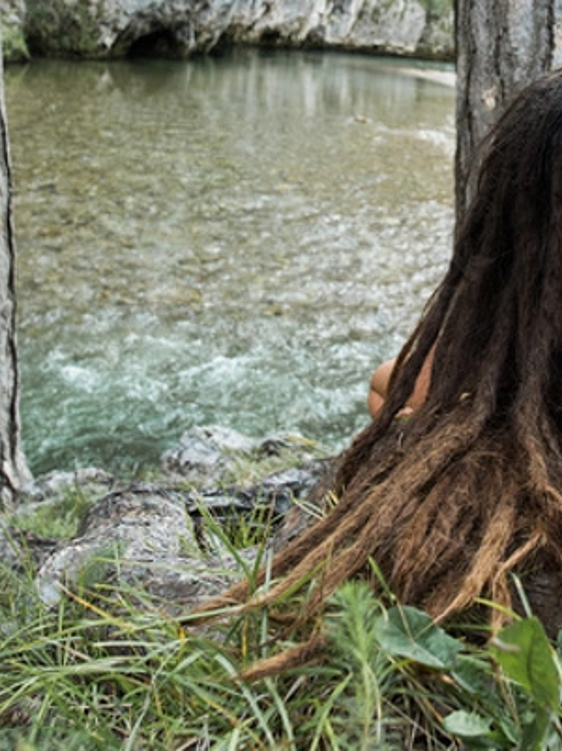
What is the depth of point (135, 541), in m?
1.900
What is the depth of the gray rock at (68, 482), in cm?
460.7
